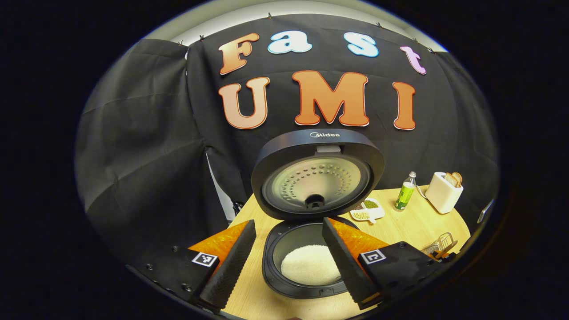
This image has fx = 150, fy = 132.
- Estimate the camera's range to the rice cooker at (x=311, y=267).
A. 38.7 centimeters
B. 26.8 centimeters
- B.
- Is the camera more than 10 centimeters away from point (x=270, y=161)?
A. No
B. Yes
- B.
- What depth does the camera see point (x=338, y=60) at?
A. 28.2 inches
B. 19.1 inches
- B.
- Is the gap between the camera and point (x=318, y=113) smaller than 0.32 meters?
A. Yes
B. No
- B.
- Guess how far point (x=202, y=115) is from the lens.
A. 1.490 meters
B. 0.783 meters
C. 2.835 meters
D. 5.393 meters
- B.
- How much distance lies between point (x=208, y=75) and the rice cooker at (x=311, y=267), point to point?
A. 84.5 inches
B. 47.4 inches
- B.
